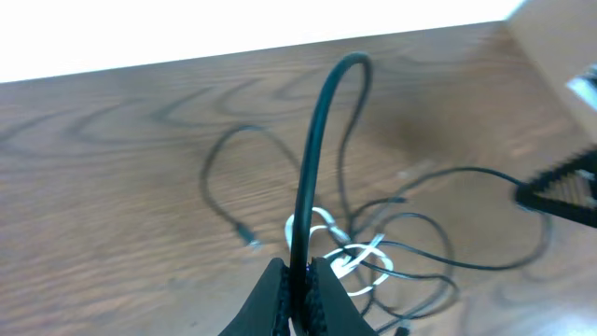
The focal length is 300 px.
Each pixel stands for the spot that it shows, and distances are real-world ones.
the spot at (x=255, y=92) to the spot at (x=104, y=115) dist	231 mm
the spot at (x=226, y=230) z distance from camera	419 mm
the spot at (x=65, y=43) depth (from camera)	407 mm
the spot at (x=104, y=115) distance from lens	439 mm
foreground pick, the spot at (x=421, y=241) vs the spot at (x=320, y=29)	The spot at (x=421, y=241)
